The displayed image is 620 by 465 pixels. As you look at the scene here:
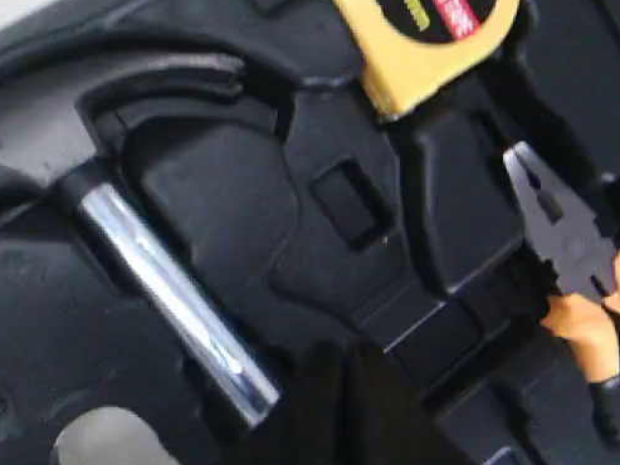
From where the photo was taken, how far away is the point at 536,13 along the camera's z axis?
0.186 meters

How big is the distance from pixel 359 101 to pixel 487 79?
4.4 cm

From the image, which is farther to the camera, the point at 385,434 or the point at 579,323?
the point at 579,323

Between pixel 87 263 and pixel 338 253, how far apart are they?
6.9 centimetres

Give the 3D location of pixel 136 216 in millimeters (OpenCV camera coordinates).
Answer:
(-44, -4, 157)

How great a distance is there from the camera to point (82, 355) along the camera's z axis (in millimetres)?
153

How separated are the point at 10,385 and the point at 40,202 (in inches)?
1.72

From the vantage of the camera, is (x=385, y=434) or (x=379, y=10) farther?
(x=379, y=10)

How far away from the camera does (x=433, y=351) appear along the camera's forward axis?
0.197 m

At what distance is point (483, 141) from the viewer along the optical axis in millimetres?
189

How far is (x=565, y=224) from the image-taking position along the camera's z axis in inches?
7.89

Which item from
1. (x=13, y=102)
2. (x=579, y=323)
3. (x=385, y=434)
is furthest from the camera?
(x=579, y=323)

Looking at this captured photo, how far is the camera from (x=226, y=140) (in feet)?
0.554

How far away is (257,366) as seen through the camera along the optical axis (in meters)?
0.162

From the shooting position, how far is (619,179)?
0.650ft

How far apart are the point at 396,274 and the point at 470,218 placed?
0.028 m

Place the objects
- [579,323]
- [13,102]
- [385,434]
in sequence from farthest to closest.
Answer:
[579,323]
[13,102]
[385,434]

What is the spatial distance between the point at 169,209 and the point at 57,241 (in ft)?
0.091

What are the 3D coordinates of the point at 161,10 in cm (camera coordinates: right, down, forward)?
(-3.7, -5.6, 15.8)

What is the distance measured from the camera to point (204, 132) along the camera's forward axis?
0.167 metres

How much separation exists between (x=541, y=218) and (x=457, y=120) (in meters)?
0.045

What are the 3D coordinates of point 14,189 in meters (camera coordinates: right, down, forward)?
(-0.071, -0.010, 0.153)

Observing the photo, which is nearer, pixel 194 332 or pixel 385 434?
pixel 385 434
